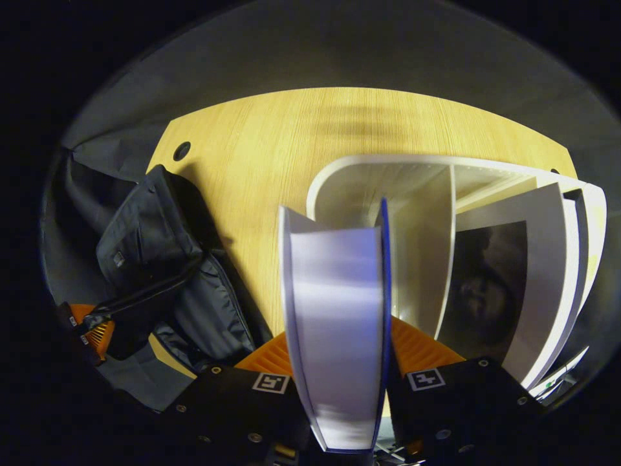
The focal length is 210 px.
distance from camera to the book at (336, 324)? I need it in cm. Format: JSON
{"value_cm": 8.5}
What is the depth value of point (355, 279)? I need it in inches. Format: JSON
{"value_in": 3.5}
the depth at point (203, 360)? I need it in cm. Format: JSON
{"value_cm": 29.0}
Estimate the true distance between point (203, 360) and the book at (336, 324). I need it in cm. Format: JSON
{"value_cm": 38.6}
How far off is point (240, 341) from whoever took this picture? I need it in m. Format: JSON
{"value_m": 0.282}
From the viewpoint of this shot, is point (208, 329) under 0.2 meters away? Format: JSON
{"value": false}
